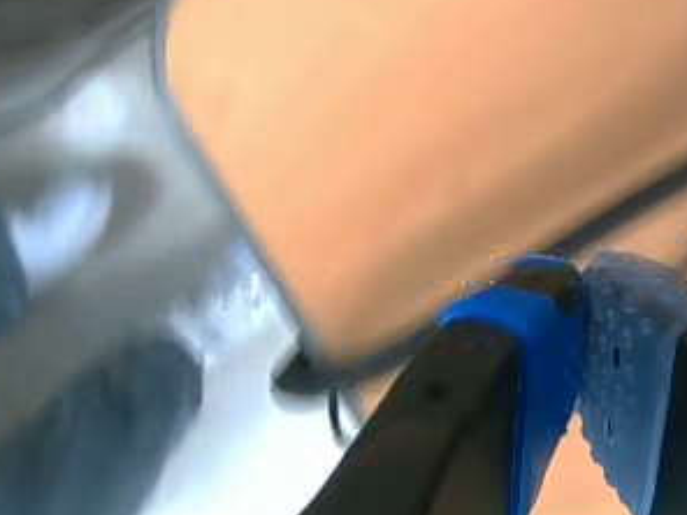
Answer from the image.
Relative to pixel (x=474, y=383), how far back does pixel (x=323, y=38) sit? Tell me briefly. 0.279 m.
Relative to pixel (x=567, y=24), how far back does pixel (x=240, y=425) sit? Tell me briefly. 0.881 m.
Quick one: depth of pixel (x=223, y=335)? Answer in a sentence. It's about 1.206 m away.
